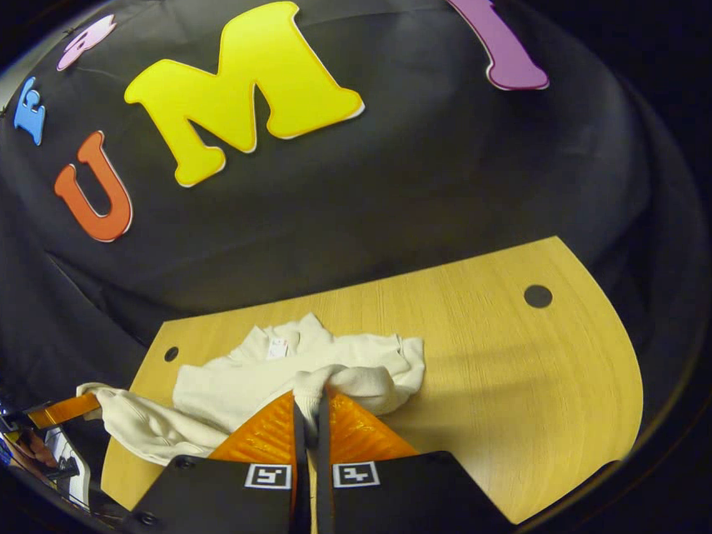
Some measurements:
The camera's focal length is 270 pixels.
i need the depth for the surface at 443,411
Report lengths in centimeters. 29.8 cm
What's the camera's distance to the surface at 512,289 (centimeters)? 42.8 cm
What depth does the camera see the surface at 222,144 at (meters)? 0.358 m
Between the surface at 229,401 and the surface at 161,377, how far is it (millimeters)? 293 mm
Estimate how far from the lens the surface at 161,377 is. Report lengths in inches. 19.8 in
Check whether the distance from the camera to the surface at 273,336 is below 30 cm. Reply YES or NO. NO
